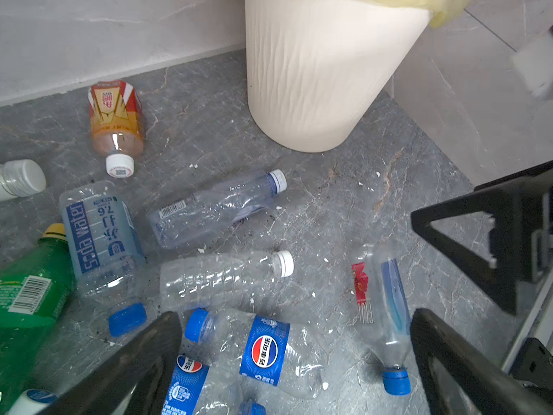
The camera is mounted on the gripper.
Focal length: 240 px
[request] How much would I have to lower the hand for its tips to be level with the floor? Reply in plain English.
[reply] The drop is 24.5 centimeters.
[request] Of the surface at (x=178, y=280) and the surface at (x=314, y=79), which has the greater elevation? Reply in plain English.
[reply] It's the surface at (x=314, y=79).
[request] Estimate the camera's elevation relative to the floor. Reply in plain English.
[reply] The camera is at 35.0 centimeters.
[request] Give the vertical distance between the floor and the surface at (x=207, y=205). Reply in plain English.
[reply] It's 5.3 centimeters up.
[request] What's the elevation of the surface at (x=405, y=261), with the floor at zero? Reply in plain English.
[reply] Its height is 0.0 centimeters.
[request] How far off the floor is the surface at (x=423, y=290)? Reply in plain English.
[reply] Its height is 0.0 centimeters.
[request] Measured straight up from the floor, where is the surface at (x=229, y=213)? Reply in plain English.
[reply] It's 4.4 centimeters up.
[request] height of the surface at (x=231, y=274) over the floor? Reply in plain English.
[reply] Its height is 5.7 centimeters.
